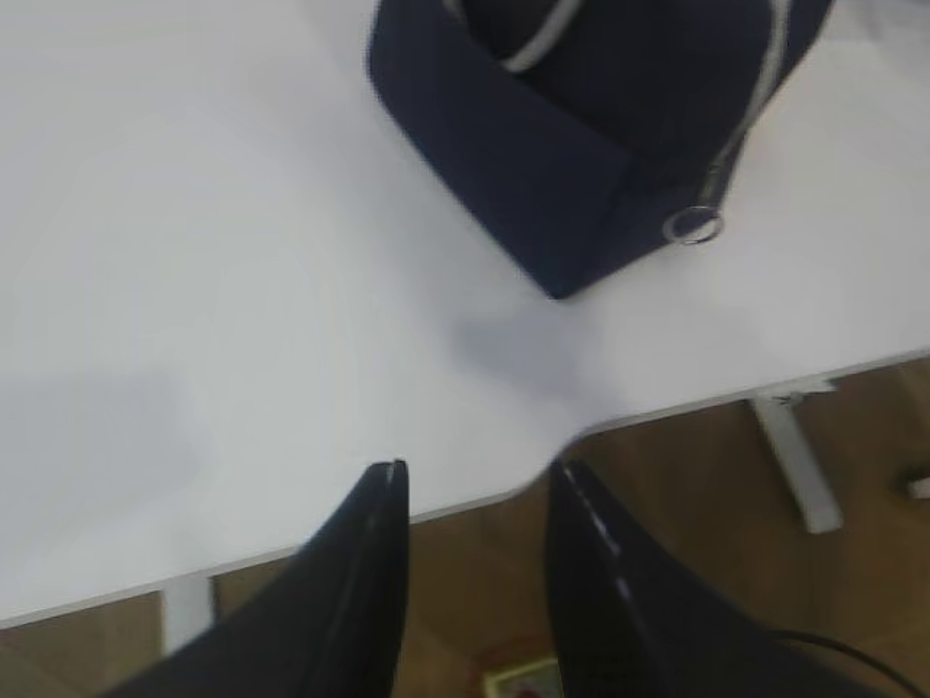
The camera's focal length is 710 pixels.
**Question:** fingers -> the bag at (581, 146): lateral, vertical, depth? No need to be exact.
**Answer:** 5 cm right; 3 cm up; 25 cm forward

